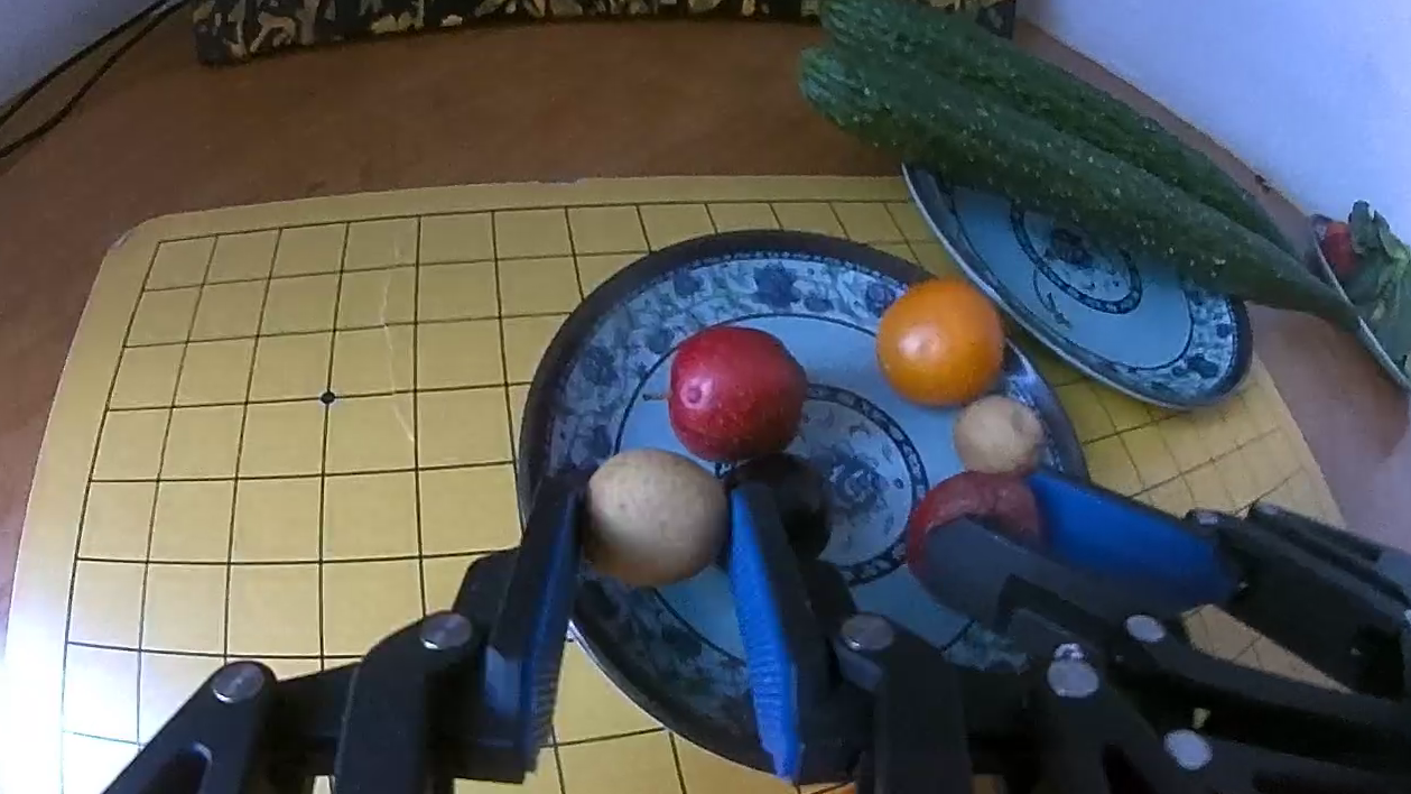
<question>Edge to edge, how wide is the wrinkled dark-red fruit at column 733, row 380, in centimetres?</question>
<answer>Roughly 3.0 cm.</answer>
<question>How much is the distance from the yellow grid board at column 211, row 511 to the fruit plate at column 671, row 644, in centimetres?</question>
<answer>Close to 11.3 cm.</answer>
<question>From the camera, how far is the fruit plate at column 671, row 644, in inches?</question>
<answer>5.1 in from the camera.</answer>
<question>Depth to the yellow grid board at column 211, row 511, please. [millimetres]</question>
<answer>About 139 mm from the camera.</answer>
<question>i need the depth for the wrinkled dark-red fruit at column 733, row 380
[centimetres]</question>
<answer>The wrinkled dark-red fruit at column 733, row 380 sits about 14.5 cm away.</answer>
